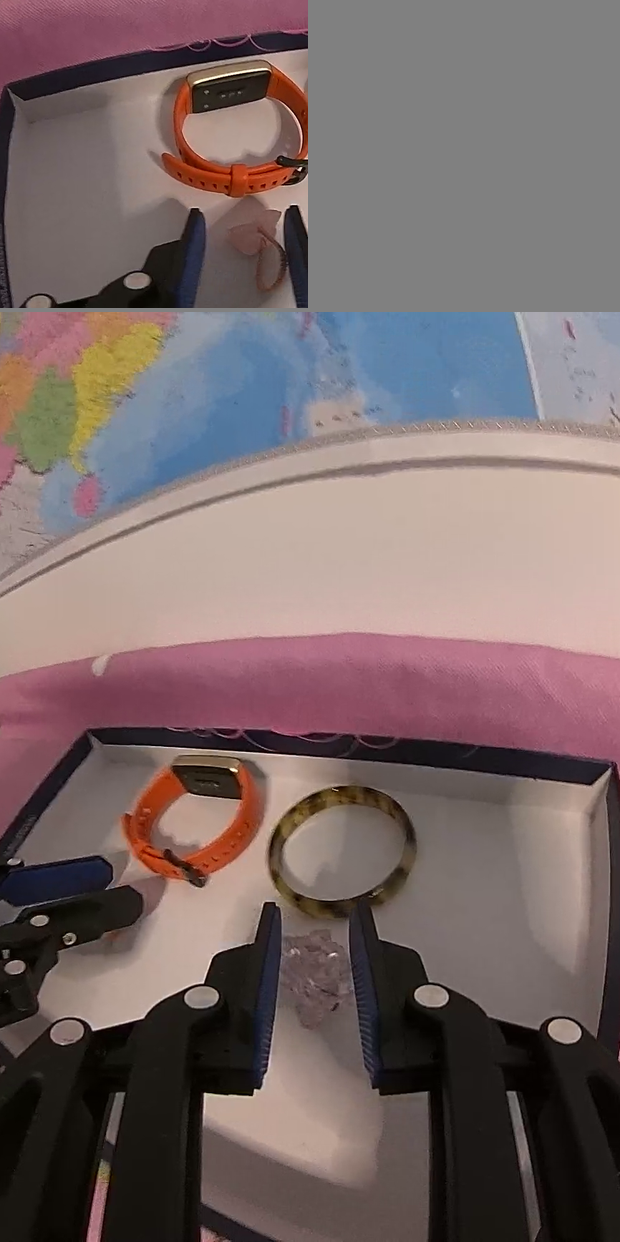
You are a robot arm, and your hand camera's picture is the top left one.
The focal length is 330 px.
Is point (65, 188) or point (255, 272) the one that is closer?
point (255, 272)

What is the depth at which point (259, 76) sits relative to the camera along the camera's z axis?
0.151m

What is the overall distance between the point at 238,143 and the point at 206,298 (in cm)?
7.4

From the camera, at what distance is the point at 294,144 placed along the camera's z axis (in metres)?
0.150

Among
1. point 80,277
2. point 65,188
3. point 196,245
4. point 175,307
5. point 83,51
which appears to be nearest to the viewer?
point 175,307

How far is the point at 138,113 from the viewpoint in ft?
0.556

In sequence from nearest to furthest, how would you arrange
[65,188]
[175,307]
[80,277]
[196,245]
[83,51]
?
[175,307] < [196,245] < [80,277] < [65,188] < [83,51]

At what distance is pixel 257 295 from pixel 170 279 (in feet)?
0.171

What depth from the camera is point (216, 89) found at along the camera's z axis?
0.504 ft

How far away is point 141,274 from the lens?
0.087 m

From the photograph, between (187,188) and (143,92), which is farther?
(143,92)

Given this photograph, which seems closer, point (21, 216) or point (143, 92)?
point (21, 216)

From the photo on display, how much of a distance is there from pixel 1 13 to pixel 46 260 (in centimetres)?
15.8

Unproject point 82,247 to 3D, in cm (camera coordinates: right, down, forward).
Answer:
(-3.2, 3.9, 13.7)

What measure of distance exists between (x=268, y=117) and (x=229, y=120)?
20 mm

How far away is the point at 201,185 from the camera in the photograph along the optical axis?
0.457 ft

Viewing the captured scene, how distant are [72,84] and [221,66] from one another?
74 millimetres

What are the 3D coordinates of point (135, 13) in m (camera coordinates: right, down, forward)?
(-0.015, -0.088, 0.200)

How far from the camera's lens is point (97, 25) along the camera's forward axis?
0.203 metres

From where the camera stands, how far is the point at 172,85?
0.169 m

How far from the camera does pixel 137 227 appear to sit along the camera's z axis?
0.139 metres

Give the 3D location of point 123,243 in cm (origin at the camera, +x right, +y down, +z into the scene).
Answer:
(-1.4, 3.7, 13.6)

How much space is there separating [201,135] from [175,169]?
0.029 meters
